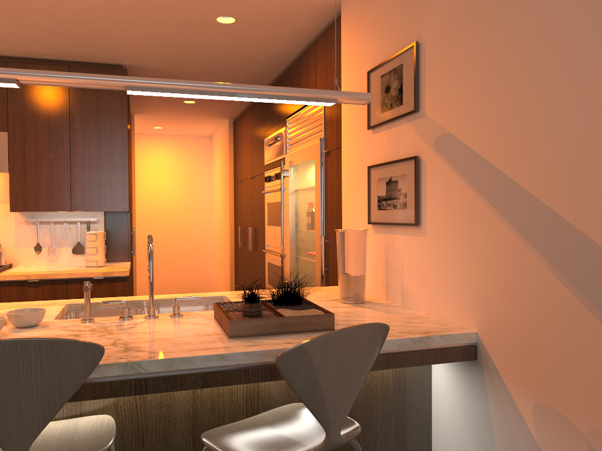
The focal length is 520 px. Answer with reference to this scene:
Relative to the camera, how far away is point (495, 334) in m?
1.76

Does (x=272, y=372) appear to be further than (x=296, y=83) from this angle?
No

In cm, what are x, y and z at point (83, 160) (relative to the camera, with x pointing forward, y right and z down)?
(422, -176, -53)

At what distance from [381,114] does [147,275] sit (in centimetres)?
633

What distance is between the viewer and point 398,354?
1.77 metres

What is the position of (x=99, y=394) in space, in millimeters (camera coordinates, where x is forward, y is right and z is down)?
(1487, -576, 482)

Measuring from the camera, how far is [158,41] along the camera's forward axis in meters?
3.75

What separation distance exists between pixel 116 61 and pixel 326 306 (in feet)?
9.85

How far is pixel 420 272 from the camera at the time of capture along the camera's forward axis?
224cm

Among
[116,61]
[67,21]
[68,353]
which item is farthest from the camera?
[116,61]

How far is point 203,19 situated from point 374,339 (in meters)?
2.63

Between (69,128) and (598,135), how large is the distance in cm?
390

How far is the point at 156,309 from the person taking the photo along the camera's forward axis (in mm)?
2626

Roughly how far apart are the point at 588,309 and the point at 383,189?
1.25m

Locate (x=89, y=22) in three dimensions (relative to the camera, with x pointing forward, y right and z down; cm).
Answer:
(338, -137, -132)

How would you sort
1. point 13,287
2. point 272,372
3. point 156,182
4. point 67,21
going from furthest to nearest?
1. point 156,182
2. point 13,287
3. point 67,21
4. point 272,372

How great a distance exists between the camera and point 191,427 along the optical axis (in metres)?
1.87

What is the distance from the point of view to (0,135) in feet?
13.3

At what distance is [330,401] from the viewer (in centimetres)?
137

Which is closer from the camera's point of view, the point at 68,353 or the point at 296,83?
the point at 68,353

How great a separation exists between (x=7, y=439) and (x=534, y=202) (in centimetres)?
159

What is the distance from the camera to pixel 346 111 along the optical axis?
3000 millimetres
